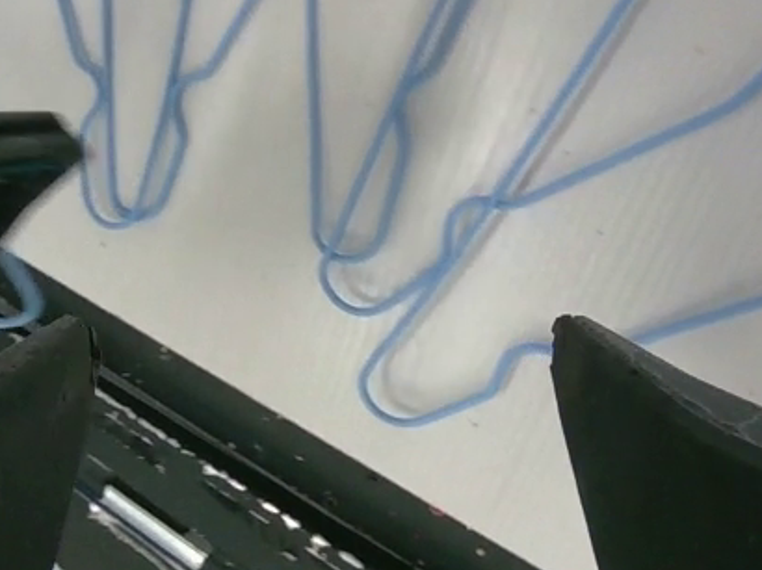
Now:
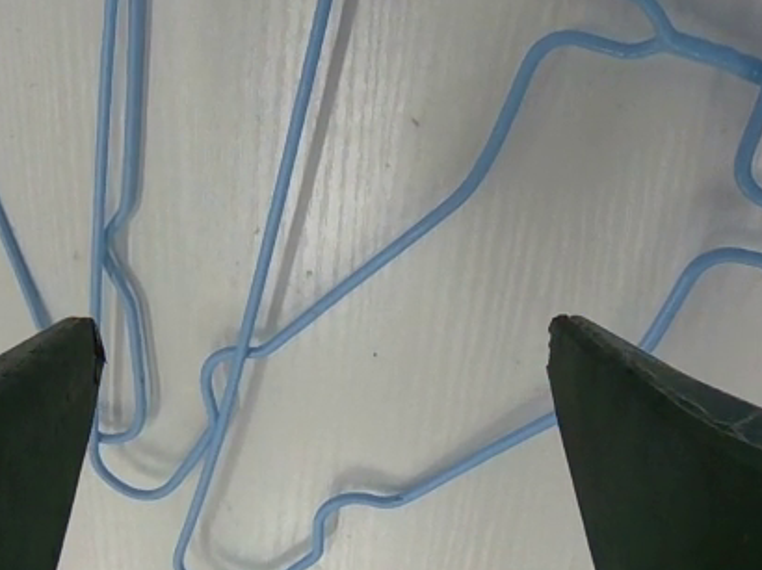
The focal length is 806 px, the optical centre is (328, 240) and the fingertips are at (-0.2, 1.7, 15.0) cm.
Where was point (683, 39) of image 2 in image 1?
out of view
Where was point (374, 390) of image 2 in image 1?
[590, 260]
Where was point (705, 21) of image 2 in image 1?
out of view
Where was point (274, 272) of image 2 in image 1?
[540, 145]
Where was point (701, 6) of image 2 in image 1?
out of view
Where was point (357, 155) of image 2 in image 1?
[641, 68]
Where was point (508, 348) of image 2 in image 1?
[717, 247]
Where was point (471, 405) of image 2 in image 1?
[671, 288]
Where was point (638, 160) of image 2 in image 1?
out of view
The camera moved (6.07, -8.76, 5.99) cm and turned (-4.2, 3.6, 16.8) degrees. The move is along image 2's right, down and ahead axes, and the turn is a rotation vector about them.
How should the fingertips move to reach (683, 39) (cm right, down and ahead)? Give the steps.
In image 1: out of view, so can't triangulate
Depth: about 19.0 cm
Right of the camera = (x - centre x) * depth / focal length = (683 - 328) * 19.0 / 806 = 8.4 cm
Down from the camera = (y - centre y) * depth / focal length = (39 - 240) * 19.0 / 806 = -4.7 cm
Offset = (right, down, depth) - fingertips = (8.4, -4.7, 19.0) - (-0.2, 1.7, 15.0) = (8.6, -6.4, 4.0) cm
Would closing now pinch that exact spot? no
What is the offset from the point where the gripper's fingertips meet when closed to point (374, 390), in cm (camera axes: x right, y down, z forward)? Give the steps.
In image 1: (590, 260)
Lens distortion: small
With the camera's turn undone = (590, 260) rotated by (4.2, -3.6, -16.8) degrees = (523, 134)
Shift in y = 134 - 390 = -256 px
Pixels from centre = 134 - 240 = -106 px
Depth = (focal length * move down - pixels from centre * move ahead) / shift = (806 * (-8.76) - (-106) * 5.99) / (-256) = (-7060.56 - (-634.94)) / (-256) = -6425.62 / (-256) = 25.1 cm
Right of the camera = (x - centre x) * depth / focal length = (374 - 328) * 25.1 / 806 = 1.4 cm
Down from the camera = (y - centre y) * depth / focal length = (390 - 240) * 25.1 / 806 = 4.7 cm
Offset = (right, down, depth) - fingertips = (1.4, 4.7, 25.1) - (-0.2, 1.7, 15.0) = (1.6, 3.0, 10.1) cm
Would closing now pinch that exact spot? no
